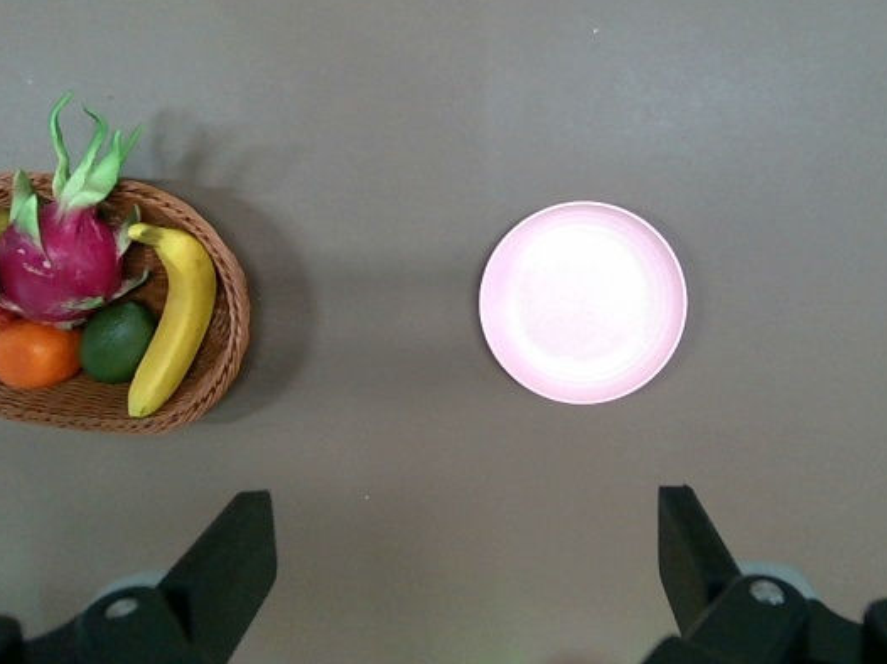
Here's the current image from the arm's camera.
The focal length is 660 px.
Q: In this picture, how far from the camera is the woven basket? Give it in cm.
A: 63.9 centimetres
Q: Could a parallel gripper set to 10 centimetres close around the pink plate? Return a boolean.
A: false
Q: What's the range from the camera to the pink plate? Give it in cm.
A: 63.1 centimetres
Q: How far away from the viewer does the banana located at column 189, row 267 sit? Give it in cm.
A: 59.7 centimetres
